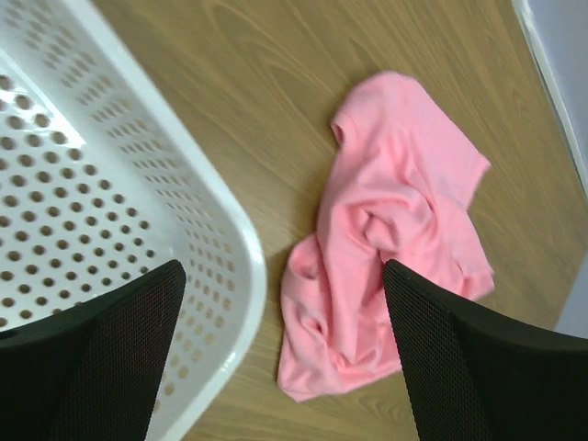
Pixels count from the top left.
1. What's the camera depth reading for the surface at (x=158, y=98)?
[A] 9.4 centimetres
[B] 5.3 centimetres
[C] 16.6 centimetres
[C]
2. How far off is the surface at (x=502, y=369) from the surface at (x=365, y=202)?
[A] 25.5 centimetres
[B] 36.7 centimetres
[A]
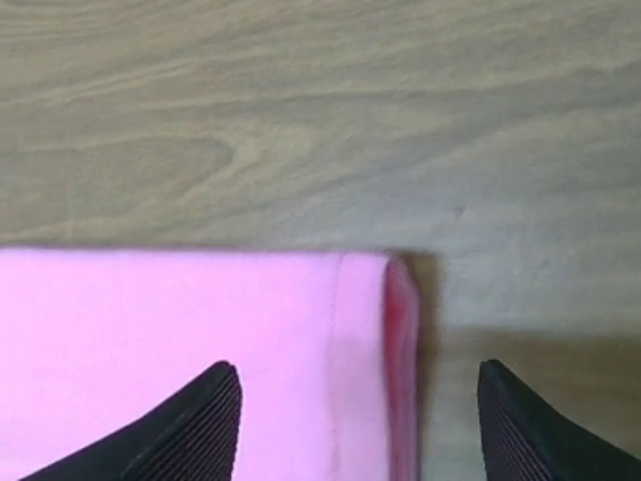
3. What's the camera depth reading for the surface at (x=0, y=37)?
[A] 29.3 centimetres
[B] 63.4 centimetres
[A]
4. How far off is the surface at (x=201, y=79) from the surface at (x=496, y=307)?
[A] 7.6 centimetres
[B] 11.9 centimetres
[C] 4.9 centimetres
[B]
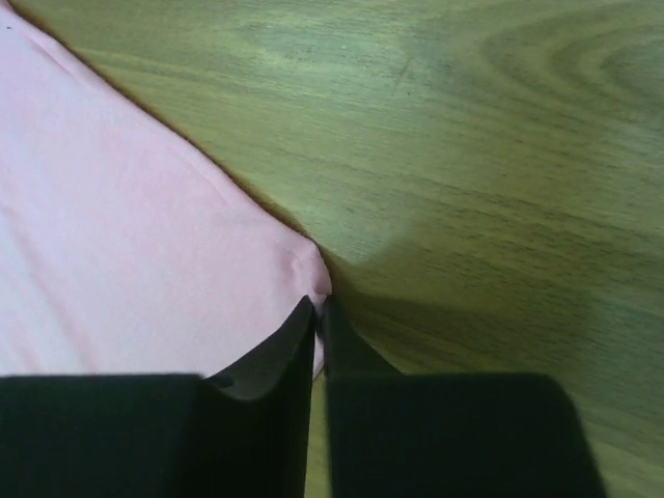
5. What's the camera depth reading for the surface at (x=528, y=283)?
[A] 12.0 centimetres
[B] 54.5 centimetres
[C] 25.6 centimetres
[A]
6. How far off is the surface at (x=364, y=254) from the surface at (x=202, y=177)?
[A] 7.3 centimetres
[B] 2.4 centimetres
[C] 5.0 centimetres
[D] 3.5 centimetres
[A]
